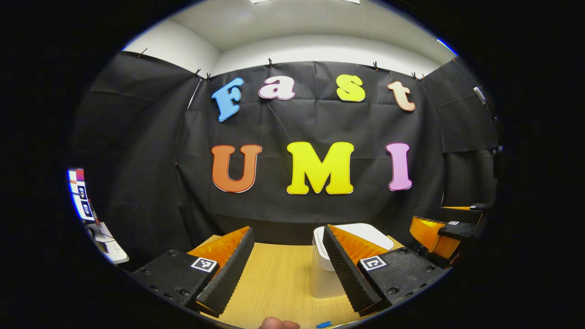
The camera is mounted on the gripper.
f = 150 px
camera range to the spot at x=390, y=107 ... 768 mm.
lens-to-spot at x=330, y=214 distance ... 731 mm.
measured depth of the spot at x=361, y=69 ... 842 mm.
